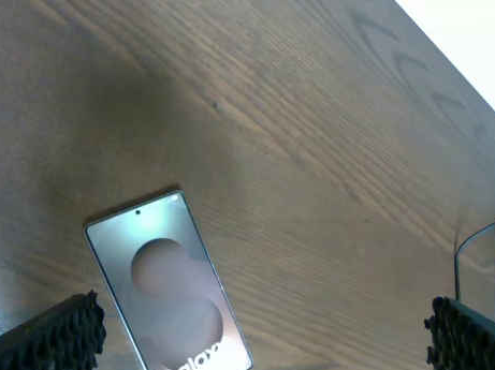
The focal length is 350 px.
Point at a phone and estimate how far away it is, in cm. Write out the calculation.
Position in the image: (145, 241)
Opposite edges: (123, 319), (218, 279)
Span in the image = sqrt((218 - 123)**2 + (319 - 279)**2) = 103 px
Real span ~ 7.6 cm
Distance from the camera = focal length * real span / span in the image = 350 * 7.6 / 103 = 25.8 cm
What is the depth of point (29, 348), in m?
0.070
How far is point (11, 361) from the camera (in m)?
0.066
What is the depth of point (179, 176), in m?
0.291
